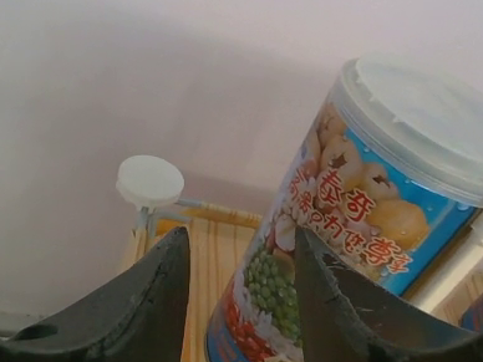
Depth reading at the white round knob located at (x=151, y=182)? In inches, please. about 10.3 inches
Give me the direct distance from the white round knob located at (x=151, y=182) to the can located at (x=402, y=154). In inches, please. about 6.4 inches
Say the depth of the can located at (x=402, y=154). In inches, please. about 5.0 inches
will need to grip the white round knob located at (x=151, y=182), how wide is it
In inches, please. about 1.4 inches
